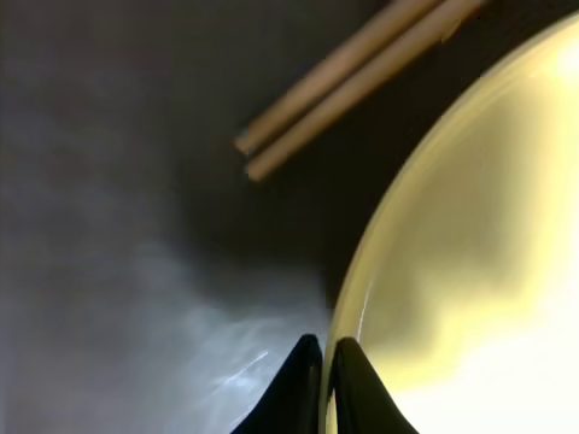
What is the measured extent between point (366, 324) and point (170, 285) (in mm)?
60

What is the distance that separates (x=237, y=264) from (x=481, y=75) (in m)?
0.09

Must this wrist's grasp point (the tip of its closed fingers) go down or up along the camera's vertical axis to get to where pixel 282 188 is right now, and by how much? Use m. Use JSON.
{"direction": "up", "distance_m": 0.042}

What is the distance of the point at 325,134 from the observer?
0.370 feet

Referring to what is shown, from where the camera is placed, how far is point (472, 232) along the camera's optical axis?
11.1 centimetres

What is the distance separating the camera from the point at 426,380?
0.370 feet

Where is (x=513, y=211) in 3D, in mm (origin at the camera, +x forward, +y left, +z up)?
(111, -67, 2)

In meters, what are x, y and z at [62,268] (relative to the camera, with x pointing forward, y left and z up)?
(0.122, 0.067, -0.015)

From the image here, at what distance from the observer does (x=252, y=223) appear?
0.390ft

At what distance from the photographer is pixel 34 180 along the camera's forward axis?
0.390 feet

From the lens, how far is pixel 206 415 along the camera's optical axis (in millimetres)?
129

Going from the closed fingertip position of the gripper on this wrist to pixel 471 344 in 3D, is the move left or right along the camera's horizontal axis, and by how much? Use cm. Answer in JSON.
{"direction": "right", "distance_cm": 4.7}

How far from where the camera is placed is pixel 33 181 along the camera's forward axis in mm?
119

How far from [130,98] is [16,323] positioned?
7.6cm

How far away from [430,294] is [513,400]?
1.86 inches

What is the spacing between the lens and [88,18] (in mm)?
113

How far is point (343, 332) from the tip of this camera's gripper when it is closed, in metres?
0.01

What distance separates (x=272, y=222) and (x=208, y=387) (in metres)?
0.06

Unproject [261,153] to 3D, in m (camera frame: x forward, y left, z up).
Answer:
(0.112, 0.008, 0.018)

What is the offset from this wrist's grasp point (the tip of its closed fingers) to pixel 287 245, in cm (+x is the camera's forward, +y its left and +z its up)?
(2.5, 0.9, 2.5)

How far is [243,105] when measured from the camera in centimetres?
11.4

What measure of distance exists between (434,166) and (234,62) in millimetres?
64
